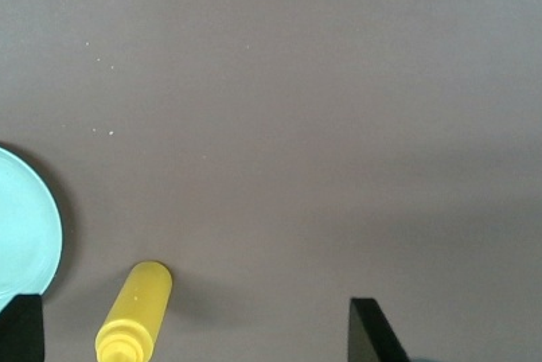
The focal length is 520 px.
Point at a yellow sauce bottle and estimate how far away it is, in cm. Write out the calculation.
Position in the image: (127, 338)
Opposite edges: (96, 335), (151, 357)
Apparent size = sqrt((151 - 96)^2 + (357 - 335)^2) = 59 px
Actual size ≈ 4.9 cm
Distance = focal length * actual size / apparent size = 520 * 4.9 / 59 = 43.2 cm
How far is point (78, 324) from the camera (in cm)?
57.1
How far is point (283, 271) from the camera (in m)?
0.560
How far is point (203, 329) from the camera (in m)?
0.569
